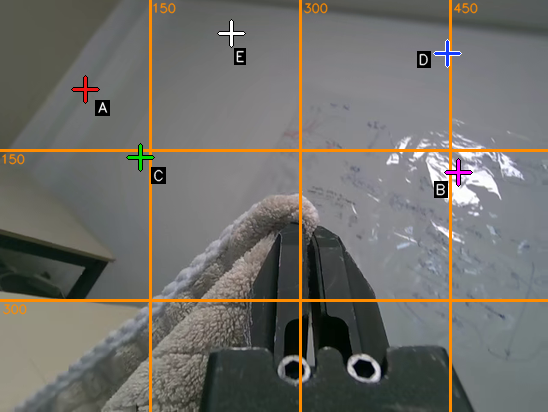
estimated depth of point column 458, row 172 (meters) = 1.26
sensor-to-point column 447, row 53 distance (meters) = 1.43
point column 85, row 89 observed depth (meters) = 2.18
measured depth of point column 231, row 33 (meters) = 1.95
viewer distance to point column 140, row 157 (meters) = 1.91
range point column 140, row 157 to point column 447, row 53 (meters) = 1.62
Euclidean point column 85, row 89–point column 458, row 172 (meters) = 2.23
